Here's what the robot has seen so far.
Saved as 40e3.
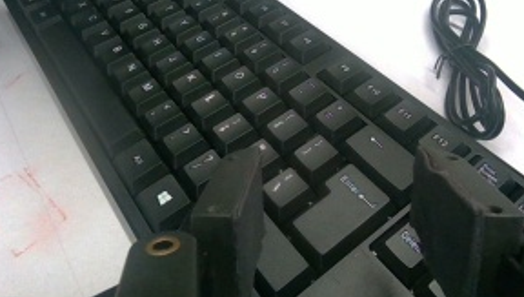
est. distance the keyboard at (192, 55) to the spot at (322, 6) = 100 millimeters
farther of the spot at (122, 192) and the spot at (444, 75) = The spot at (444, 75)
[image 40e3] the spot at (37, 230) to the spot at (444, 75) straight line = 209 millimeters
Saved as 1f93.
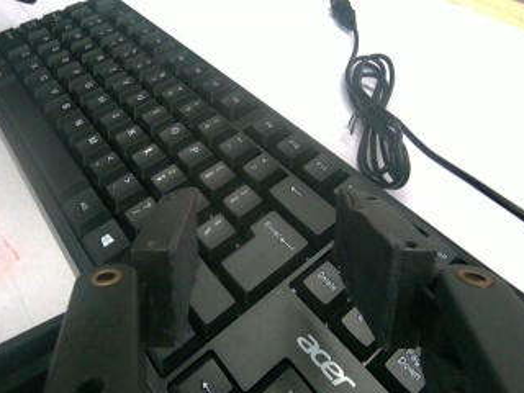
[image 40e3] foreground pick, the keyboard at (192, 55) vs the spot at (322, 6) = The keyboard at (192, 55)
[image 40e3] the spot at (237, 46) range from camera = 204 millimeters
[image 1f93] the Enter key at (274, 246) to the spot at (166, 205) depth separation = 56 millimeters
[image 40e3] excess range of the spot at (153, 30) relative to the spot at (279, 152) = 60 millimeters
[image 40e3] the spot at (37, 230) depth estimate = 177 millimeters
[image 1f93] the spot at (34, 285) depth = 154 millimeters
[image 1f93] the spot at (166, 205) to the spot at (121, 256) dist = 69 millimeters
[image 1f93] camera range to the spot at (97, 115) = 195 millimeters
